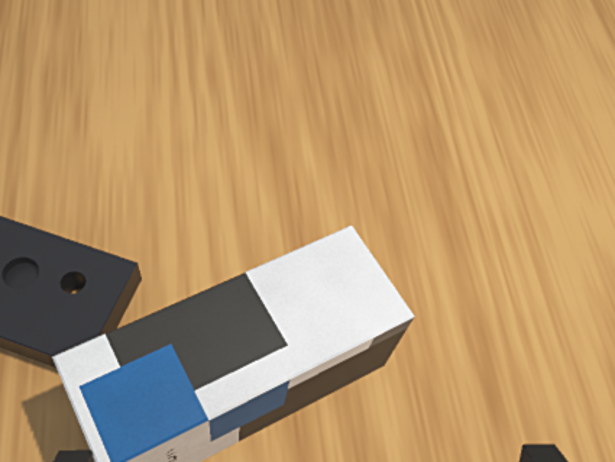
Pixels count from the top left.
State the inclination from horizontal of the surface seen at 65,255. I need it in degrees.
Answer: 0 degrees
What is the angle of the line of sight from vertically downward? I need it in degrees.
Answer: 33 degrees
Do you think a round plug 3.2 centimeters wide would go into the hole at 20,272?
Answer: no
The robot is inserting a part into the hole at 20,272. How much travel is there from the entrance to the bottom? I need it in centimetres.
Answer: 0.5 centimeters
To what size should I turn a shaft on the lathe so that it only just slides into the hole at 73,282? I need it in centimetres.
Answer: 1.0 centimeters
